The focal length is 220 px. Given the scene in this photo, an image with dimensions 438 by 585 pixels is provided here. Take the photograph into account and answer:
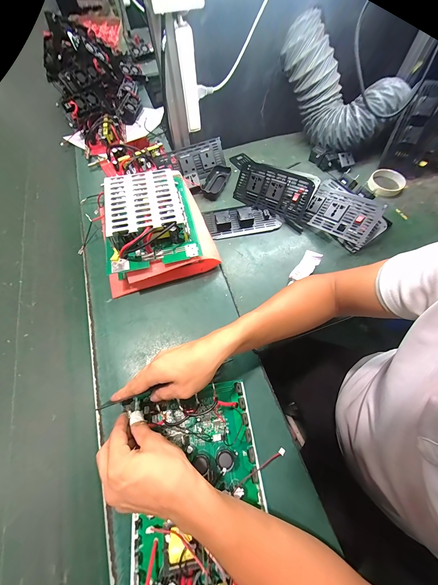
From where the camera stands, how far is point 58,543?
0.298 meters

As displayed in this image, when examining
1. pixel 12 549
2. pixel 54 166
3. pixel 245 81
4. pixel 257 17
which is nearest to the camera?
pixel 12 549

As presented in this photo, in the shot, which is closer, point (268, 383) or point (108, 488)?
point (108, 488)

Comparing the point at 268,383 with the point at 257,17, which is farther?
the point at 257,17

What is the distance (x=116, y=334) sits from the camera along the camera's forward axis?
42.0 cm

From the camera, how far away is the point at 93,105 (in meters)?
0.680

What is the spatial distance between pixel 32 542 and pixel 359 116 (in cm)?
100.5

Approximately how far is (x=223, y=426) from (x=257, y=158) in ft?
2.251

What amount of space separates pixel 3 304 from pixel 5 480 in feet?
1.039

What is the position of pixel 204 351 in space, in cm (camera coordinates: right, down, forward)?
(-1.8, 7.3, 27.2)

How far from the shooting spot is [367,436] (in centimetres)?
33.0

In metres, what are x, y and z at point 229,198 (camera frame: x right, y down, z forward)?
(0.029, -0.250, 0.589)

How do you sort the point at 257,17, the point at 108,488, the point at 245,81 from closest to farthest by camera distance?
1. the point at 108,488
2. the point at 257,17
3. the point at 245,81

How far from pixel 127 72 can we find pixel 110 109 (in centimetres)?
24.5

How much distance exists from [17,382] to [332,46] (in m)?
0.971

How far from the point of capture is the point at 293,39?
0.490 meters

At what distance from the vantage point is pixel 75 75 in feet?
2.122

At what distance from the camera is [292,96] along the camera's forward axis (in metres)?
0.596

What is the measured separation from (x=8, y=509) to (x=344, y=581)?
44.0 centimetres

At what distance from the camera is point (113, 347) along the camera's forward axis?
0.408m

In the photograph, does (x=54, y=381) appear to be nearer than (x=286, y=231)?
Yes

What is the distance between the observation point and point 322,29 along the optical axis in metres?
0.469

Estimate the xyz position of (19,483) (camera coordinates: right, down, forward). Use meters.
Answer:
(-0.299, 0.285, 0.330)
